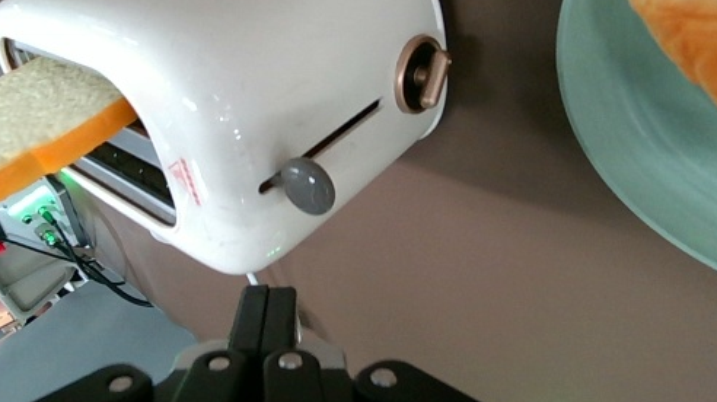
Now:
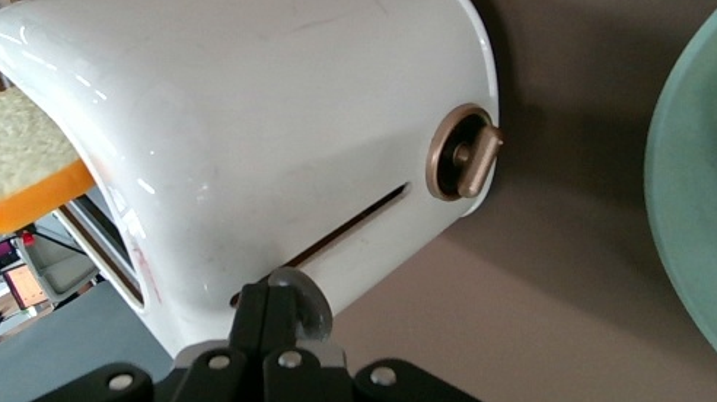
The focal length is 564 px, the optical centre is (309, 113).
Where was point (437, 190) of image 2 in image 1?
[404, 104]
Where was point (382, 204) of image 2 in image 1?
[364, 115]
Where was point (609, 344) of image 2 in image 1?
[549, 226]
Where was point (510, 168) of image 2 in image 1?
[457, 91]
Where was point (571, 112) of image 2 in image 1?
[502, 37]
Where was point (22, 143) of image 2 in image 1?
[52, 102]
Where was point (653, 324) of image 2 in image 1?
[579, 200]
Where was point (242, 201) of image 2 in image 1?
[262, 108]
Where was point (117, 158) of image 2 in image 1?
[161, 83]
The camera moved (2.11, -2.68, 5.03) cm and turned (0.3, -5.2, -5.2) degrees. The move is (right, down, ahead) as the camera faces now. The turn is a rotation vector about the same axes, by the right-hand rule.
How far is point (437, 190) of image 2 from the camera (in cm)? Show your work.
Same point in image 1: (404, 104)
Lens distortion: small
Corrected for the turn = (404, 104) rotated by (-0.3, 5.2, 5.2) degrees = (458, 118)
Parallax in y = 118 − 190 = -72 px
Pixels from centre = 118 − 113 = 5 px
Depth = (focal length × move down − pixels from centre × move ahead) / parallax = (564 × (-2.68) − 5 × 5.03) / (-72) = (-1511.52 − 25.15) / (-72) = -1536.67 / (-72) = 21.3 cm
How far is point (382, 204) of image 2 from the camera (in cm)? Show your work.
Same point in image 1: (364, 115)
Lens distortion: small
Corrected for the turn = (364, 115) rotated by (-0.3, 5.2, 5.2) degrees = (416, 125)
Parallax in y = 125 − 204 = -79 px
Pixels from centre = 125 − 113 = 12 px
Depth = (focal length × move down − pixels from centre × move ahead) / parallax = (564 × (-2.68) − 12 × 5.03) / (-79) = (-1511.52 − 60.36) / (-79) = -1571.88 / (-79) = 19.9 cm
